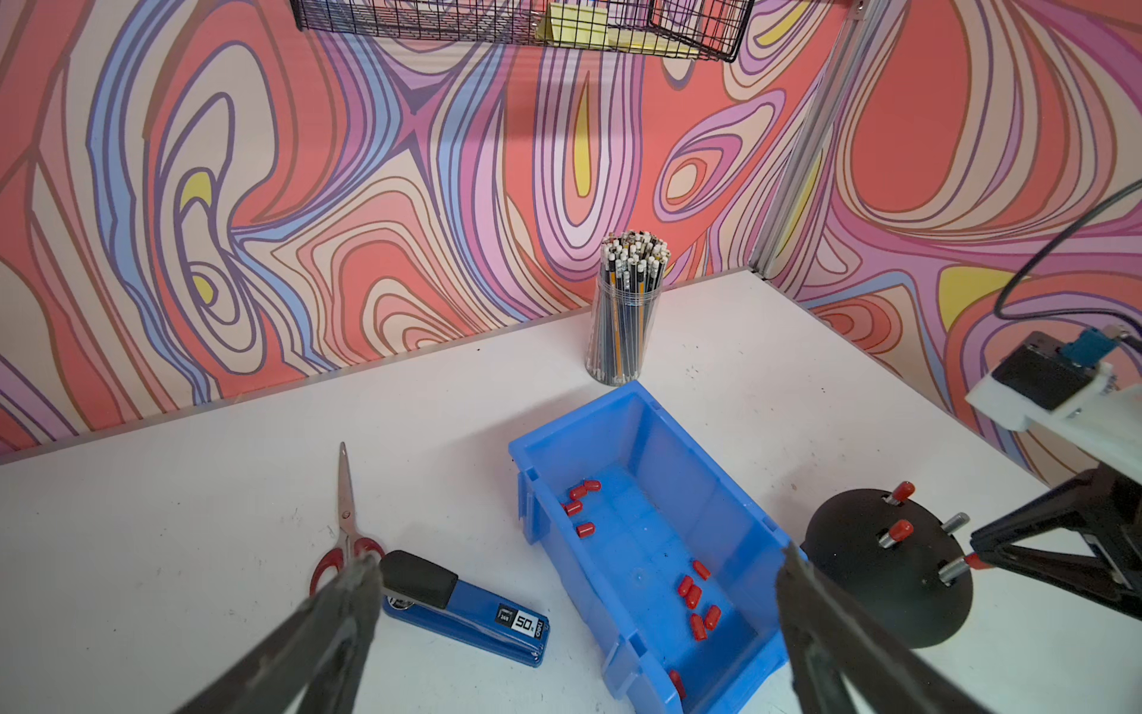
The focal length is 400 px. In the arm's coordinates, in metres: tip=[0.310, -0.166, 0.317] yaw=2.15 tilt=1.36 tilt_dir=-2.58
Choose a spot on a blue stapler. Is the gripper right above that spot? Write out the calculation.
Blue stapler: at (470, 606)
Where the gripper would land: below the picture
Gap right in the picture ≈ -0.056 m
Gap up in the picture ≈ 0.086 m
Picture right, in the arm's axes = (cos(yaw), sin(yaw)) = (cos(2.15), sin(2.15)) = (-0.547, 0.837)
Picture up, in the arm's axes = (-sin(yaw), cos(yaw)) = (-0.837, -0.547)
Move = gap right × picture right + gap up × picture up = -0.056 × (-0.547, 0.837) + 0.086 × (-0.837, -0.547) = (-0.041, -0.094) m
Goal = tip + move = (0.310, -0.166) + (-0.041, -0.094) = (0.269, -0.260) m
Length of the move = √((-0.041)² + (-0.094)²) = 0.103 m
Lined up (within 0.02 m)? 0.103 ≥ 0.02, so no
